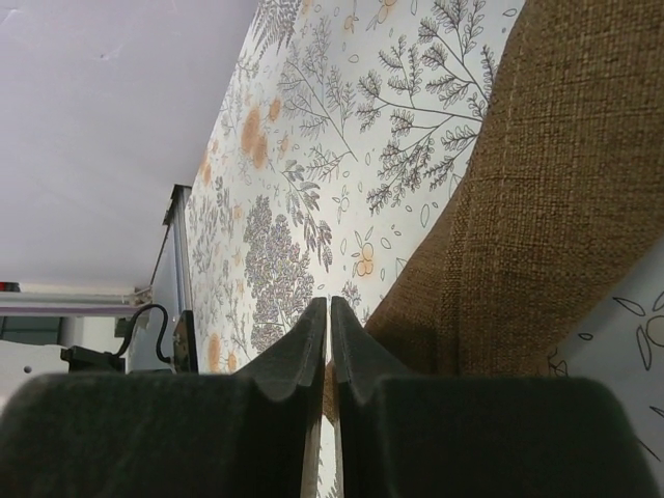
What's the length of the vector from the spot at pixel x=371, y=81 to the spot at pixel x=268, y=26? Use cm. Answer: 20.7 centimetres.
Tell me: the spot at pixel x=386, y=39 or the spot at pixel x=553, y=225, which is nearer the camera? Answer: The spot at pixel x=553, y=225.
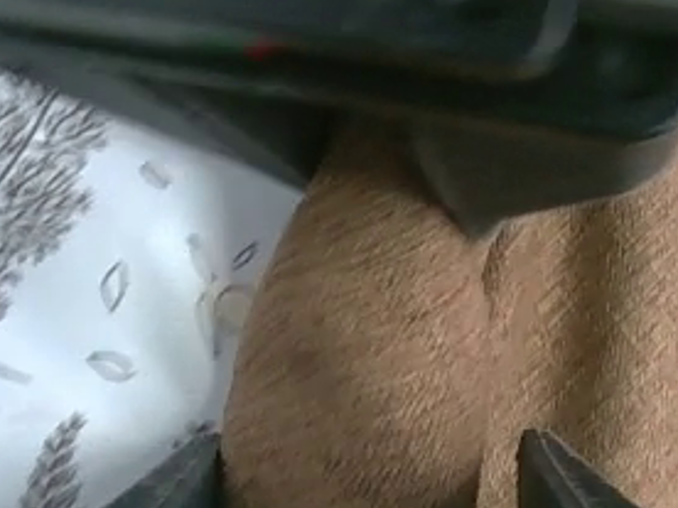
What's the length of the vector from the spot at pixel x=202, y=344 to the spot at pixel x=6, y=160? Use cm. Answer: 4.0 centimetres.
Tell me: the spot at pixel x=310, y=332 or the spot at pixel x=202, y=344, which is nearer the camera? Answer: The spot at pixel x=310, y=332.
